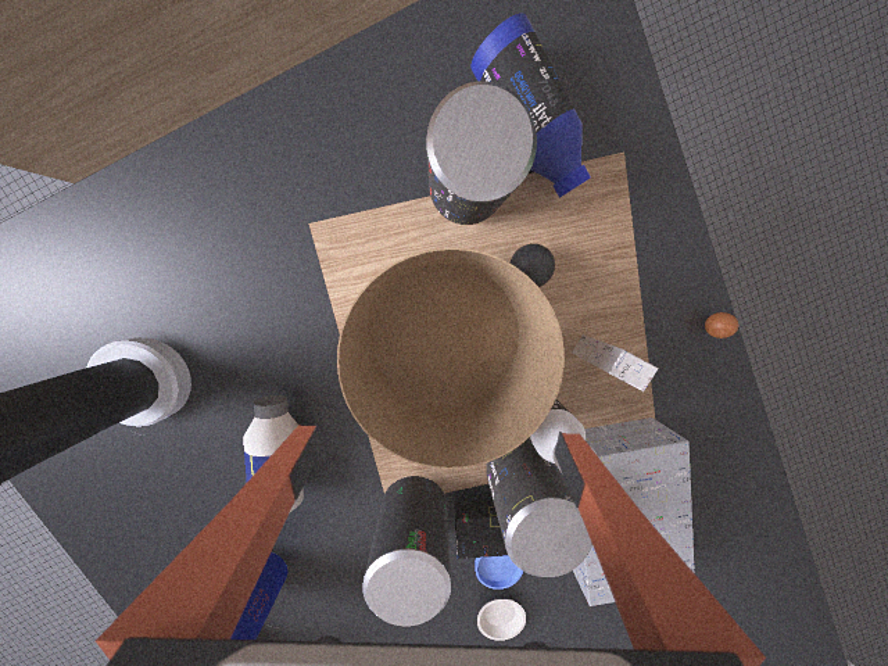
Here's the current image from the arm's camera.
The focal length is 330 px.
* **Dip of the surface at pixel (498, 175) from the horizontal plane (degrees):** 0°
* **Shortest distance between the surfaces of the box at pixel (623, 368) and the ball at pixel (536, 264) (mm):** 74 mm
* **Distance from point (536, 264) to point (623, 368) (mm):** 116 mm
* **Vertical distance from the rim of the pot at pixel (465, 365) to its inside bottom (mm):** 108 mm
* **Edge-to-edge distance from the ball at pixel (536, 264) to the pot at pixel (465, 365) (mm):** 9 mm
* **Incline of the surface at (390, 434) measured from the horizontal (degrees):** 89°
